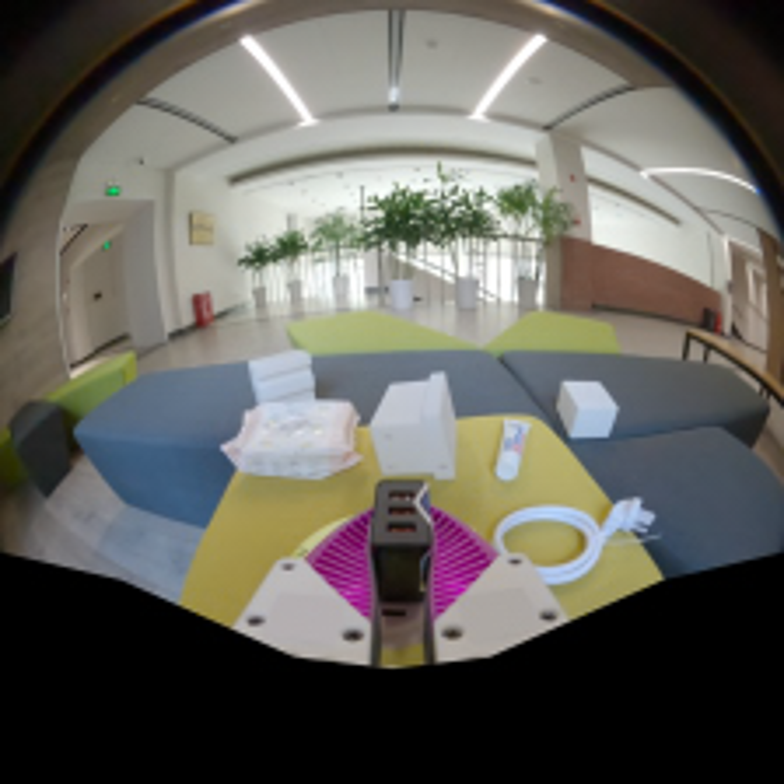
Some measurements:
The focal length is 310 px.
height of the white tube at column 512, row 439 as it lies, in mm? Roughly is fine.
25 mm.
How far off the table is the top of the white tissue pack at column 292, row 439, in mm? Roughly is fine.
47 mm.
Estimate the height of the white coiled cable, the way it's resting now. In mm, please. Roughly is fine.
21 mm.
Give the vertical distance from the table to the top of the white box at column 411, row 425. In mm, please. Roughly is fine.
80 mm.
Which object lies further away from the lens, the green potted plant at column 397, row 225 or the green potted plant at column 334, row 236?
The green potted plant at column 334, row 236.
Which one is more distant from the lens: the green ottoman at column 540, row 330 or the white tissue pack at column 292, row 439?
The green ottoman.
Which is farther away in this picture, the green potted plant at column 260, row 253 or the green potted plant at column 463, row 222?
The green potted plant at column 260, row 253.
